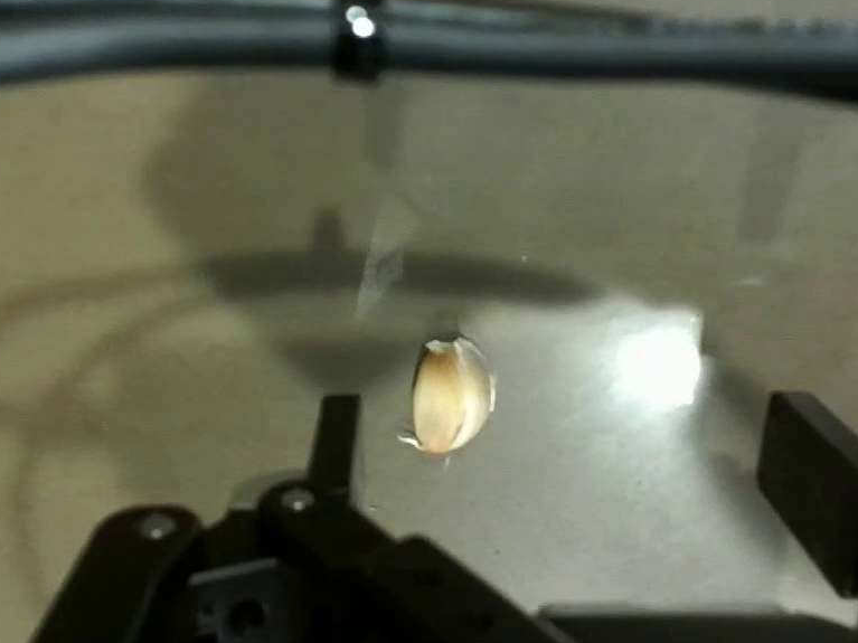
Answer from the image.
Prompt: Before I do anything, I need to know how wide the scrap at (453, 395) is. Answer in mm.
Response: I'd estimate 22 millimeters.

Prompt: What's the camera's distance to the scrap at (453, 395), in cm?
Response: It's 20.8 centimeters away.

